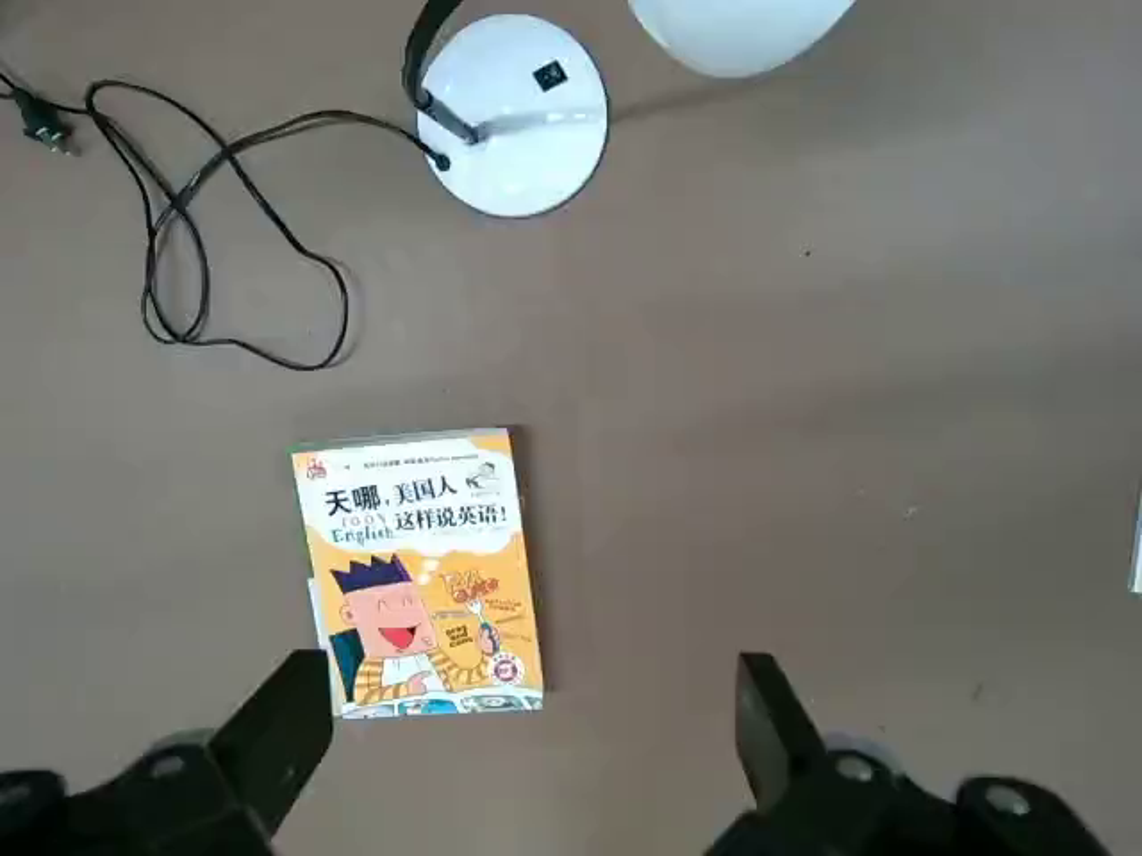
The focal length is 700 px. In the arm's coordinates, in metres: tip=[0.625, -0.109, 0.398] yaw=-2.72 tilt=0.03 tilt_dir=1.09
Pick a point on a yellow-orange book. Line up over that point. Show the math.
Yellow-orange book: at (414, 526)
Going straight down, the gripper lands at: (585, 426)
Error right in the image ≈ -0.137 m
Error up in the image ≈ -0.079 m
Image right, in the arm's axes = (cos(yaw), sin(yaw)) = (cos(-2.72), sin(-2.72)) = (-0.912, -0.409)
Image up, in the arm's axes = (-sin(yaw), cos(yaw)) = (0.409, -0.912)
Move = error right * image right + error up * image up = -0.137 * (-0.912, -0.409) + (-0.079) * (0.409, -0.912) = (0.093, 0.128) m
Target = tip + move = (0.625, -0.109) + (0.093, 0.128) = (0.718, 0.019) m
Distance to move = sqrt(0.093^2 + 0.128^2) = 0.158 m
Already lined up (within 0.02 m)? 0.158 >= 0.02, so no
